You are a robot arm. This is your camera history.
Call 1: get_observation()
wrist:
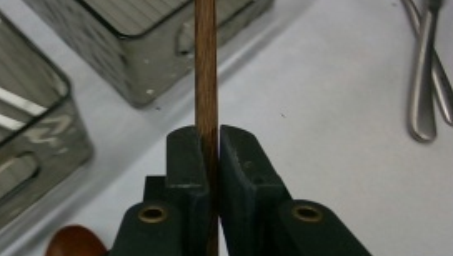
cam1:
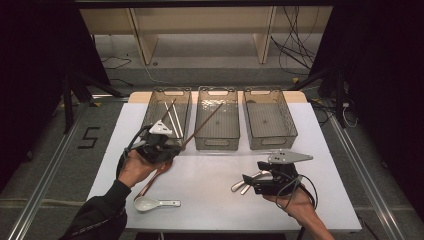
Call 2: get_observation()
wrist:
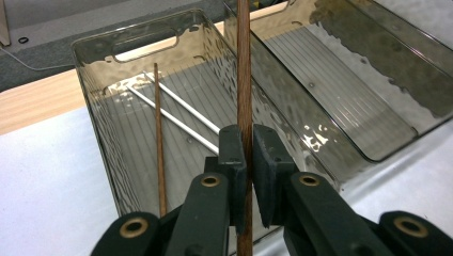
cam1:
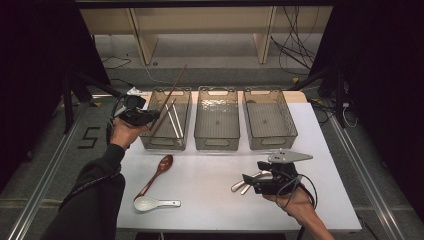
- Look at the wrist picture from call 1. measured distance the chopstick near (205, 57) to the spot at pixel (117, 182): 15.0 cm
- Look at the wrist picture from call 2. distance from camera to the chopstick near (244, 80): 9.7 cm
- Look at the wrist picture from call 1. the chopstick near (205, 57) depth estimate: 9.7 cm
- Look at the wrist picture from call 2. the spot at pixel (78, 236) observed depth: 21.9 cm
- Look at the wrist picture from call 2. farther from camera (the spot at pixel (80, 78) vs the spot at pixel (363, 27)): the spot at pixel (363, 27)
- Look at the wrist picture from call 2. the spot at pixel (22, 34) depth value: 136.3 cm
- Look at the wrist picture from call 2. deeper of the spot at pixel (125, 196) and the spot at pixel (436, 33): the spot at pixel (436, 33)
